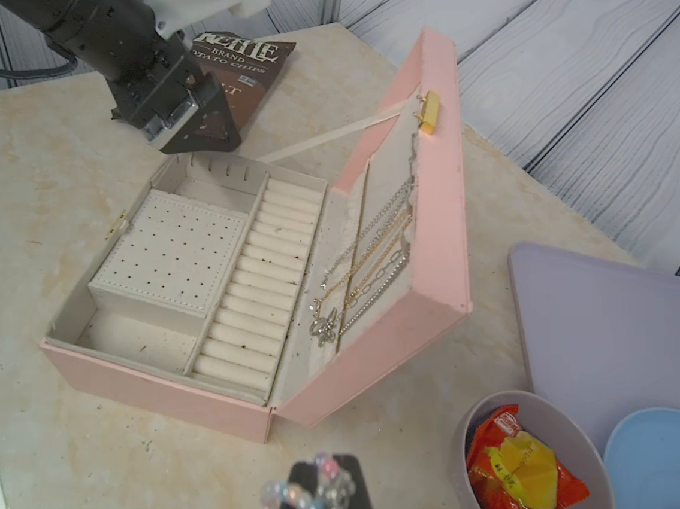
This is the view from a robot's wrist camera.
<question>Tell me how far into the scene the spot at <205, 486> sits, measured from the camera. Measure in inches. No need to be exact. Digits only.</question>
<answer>12</answer>
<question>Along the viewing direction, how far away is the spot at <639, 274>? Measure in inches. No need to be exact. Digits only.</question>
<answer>20</answer>
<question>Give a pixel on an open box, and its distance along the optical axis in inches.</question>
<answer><175, 394>, 11 inches</answer>
